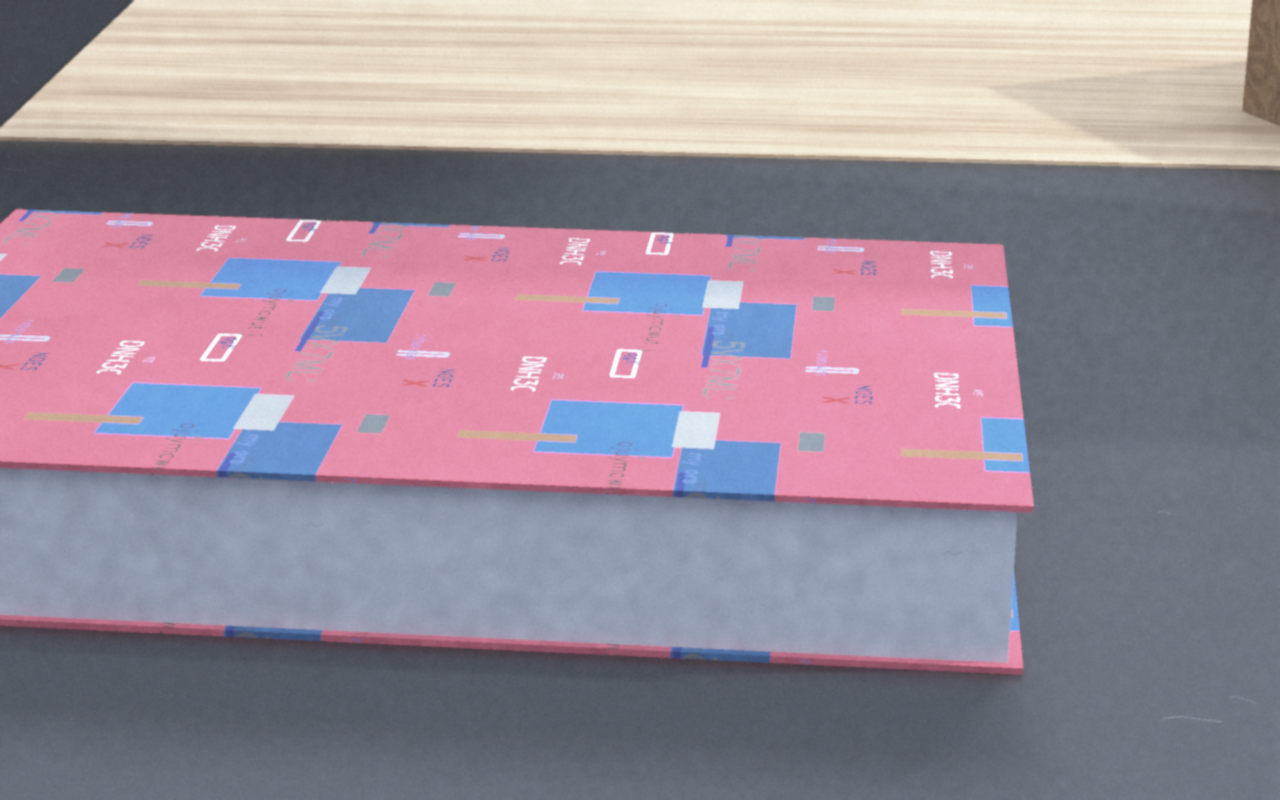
Operator: How far does the book seen at (511, 439) lie from the point of view of this shot (centimetres)?
Robot: Approx. 39.4 cm
Operator: What distance separates the surface at (905, 481) from the camera (centimetres)?
Robot: Approx. 38.1 cm
Operator: So how far is the surface at (800, 413) from the book seen at (511, 439) (centimetres)?
Robot: Approx. 4.4 cm
Operator: Let me check the distance from the surface at (579, 402) to the surface at (347, 531). Measure in centimetres.
Robot: Approx. 4.4 cm
Operator: What's the z-distance of the surface at (800, 413) from the camera (centimetres)?
Robot: Approx. 40.5 cm
